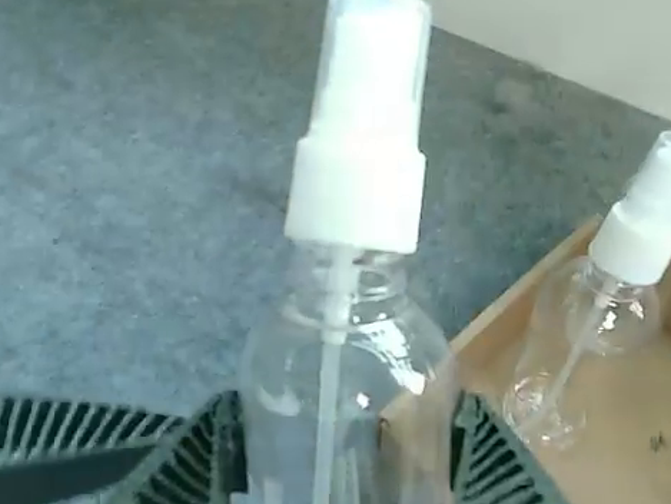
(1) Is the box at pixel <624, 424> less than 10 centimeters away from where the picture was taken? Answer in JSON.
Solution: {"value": false}
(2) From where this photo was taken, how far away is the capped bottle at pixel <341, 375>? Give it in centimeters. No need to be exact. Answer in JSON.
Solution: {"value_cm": 11}
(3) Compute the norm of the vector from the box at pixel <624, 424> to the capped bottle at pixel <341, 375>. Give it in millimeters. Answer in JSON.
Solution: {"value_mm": 214}
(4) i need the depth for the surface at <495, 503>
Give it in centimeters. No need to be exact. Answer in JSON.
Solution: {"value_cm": 9}
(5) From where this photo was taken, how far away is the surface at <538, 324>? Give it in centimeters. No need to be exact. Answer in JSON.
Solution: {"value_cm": 24}
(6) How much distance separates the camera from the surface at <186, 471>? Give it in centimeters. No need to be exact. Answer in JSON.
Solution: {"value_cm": 10}
